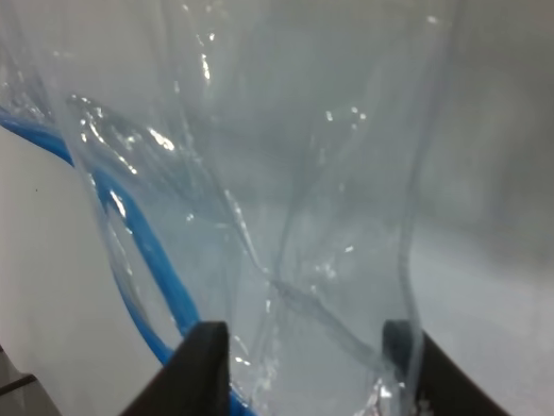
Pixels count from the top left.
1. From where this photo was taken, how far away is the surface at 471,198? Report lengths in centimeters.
13.7 centimeters
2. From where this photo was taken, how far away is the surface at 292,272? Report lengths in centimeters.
19.0 centimeters
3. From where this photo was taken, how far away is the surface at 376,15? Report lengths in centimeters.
14.8 centimeters
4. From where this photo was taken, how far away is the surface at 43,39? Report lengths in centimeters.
31.5 centimeters
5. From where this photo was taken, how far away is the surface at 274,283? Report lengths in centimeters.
19.8 centimeters
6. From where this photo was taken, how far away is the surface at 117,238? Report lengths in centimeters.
28.7 centimeters
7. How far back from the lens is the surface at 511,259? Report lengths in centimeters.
13.2 centimeters
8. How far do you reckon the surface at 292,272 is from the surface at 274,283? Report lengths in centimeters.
1.1 centimeters
